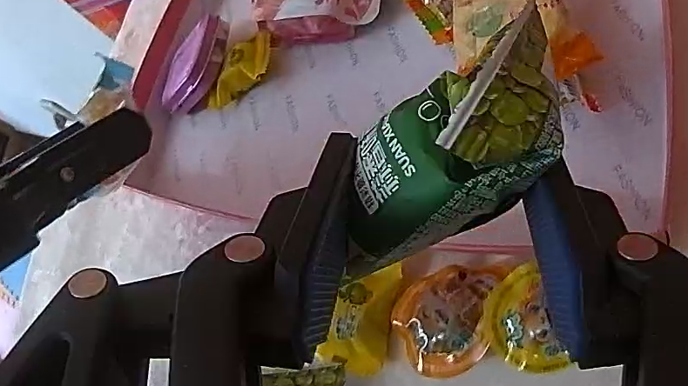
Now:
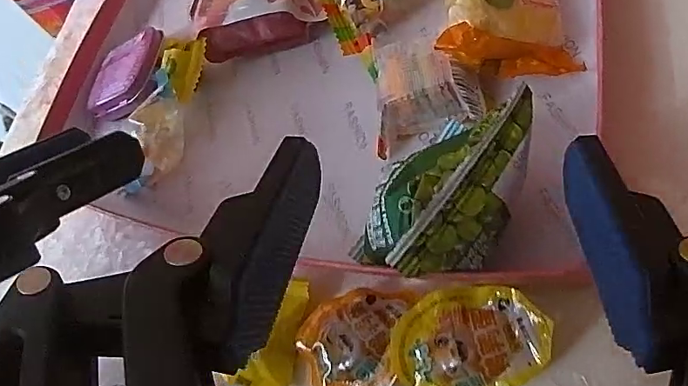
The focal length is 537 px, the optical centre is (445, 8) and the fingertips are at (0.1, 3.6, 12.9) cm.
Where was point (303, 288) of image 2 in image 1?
[396, 268]
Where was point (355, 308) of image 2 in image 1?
[449, 283]
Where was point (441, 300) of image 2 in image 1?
[528, 272]
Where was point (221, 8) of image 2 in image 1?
[276, 2]
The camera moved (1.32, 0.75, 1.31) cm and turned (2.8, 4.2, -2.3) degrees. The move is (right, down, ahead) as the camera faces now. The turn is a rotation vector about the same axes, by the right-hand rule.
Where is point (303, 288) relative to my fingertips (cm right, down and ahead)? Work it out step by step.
In image 1: (396, 268)
Lens distortion: too large to triangulate
Depth by eye: about 15.6 cm
Right of the camera: about -4.7 cm
Down from the camera: about 9.3 cm
From the fingertips = (right, down, depth) - fingertips = (-4.7, 9.3, 15.6) - (0.1, 3.6, 12.9) = (-4.8, 5.7, 2.7) cm
Between the fingers? no
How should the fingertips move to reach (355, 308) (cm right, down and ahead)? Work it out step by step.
In image 1: (449, 283)
Lens distortion: too large to triangulate
Depth by eye: about 14.2 cm
Right of the camera: about -2.7 cm
Down from the camera: about 9.1 cm
From the fingertips = (right, down, depth) - fingertips = (-2.7, 9.1, 14.2) - (0.1, 3.6, 12.9) = (-2.8, 5.5, 1.3) cm
Between the fingers? no
